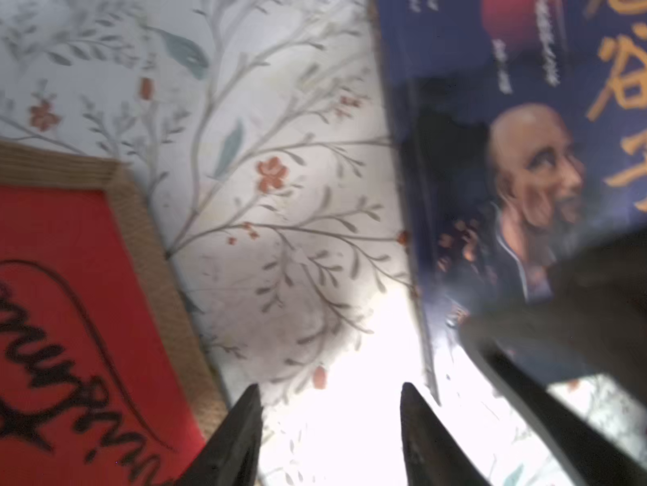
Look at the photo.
Comparing the spot at pixel (29, 394) and the spot at pixel (407, 369), the more distant object is the spot at pixel (407, 369).
The spot at pixel (634, 147) lies at roughly 130 mm from the camera.
The distance between the camera and the spot at pixel (147, 278) comes out to 123 mm.
The spot at pixel (603, 164) sits 130 mm from the camera.
The distance from the camera to the spot at pixel (432, 123) is 131 mm.
The camera sees the spot at pixel (251, 403) at a depth of 84 mm.
The vector from the spot at pixel (29, 394) to the spot at pixel (251, 403) has a length of 63 mm.
